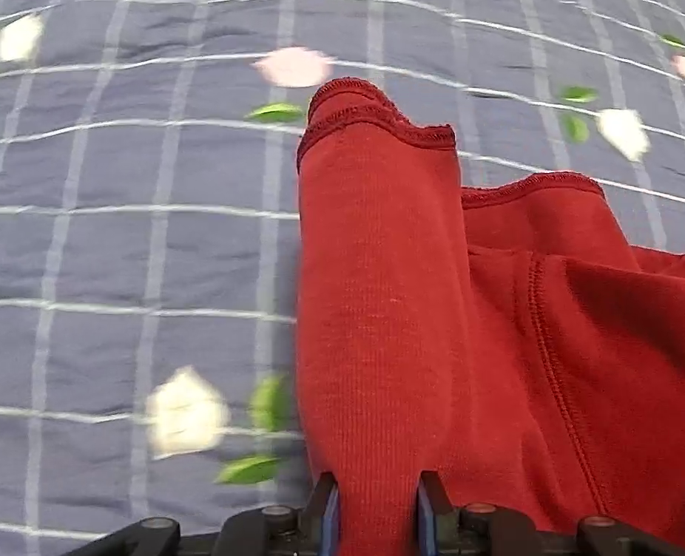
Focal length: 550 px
(1) The surface at 441,66 is how far from the camera?
Solution: about 39.9 centimeters
(2) How do the surface at 513,524 and the blue checked quilt @ 78,197 compare, which is closer to the camera?
Solution: the surface at 513,524
(3) At what distance from the camera does the surface at 268,265 appear?
Solution: about 32.6 centimeters
(4) The surface at 683,151 or the surface at 123,501, farther from camera?
Solution: the surface at 683,151
(5) distance camera the surface at 0,218
Solution: about 32.3 centimeters
(6) What distance separates the surface at 543,128 from the camera?
Solution: about 39.0 centimeters
